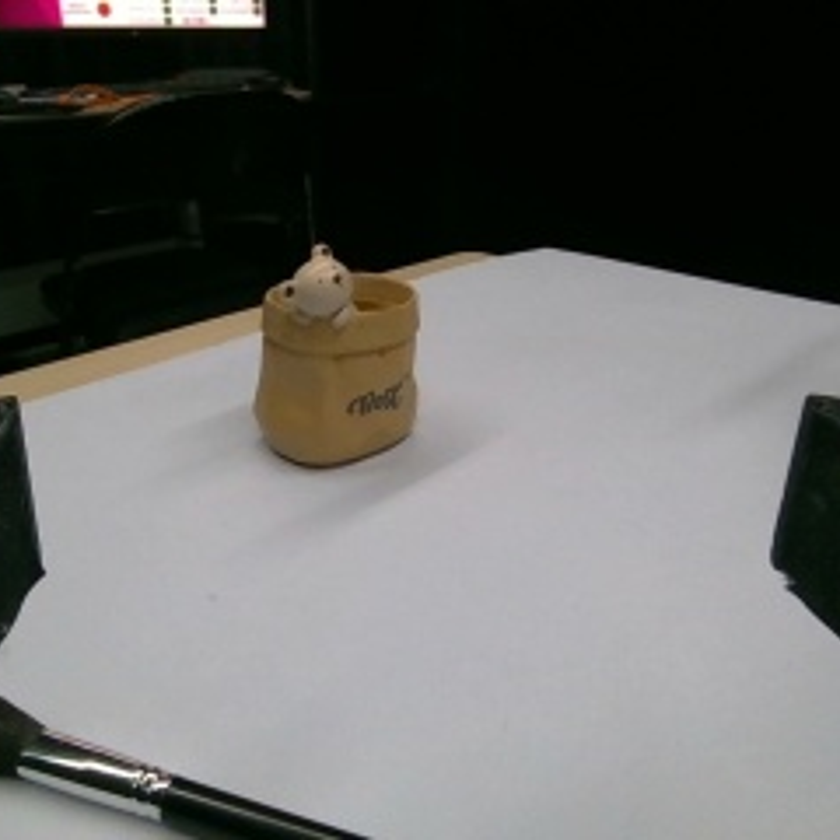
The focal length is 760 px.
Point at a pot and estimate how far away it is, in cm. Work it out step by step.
Pixel: (337, 369)
Endpoints: (333, 468), (341, 265)
Apparent size = √((341 − 333)² + (468 − 265)²) = 203 px
Physical size ≈ 9.9 cm
Depth = focal length × physical size ÷ apparent size = 760 × 9.9 ÷ 203 = 37.1 cm
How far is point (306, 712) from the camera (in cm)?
23.7
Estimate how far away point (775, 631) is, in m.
0.268
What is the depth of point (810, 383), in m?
0.466
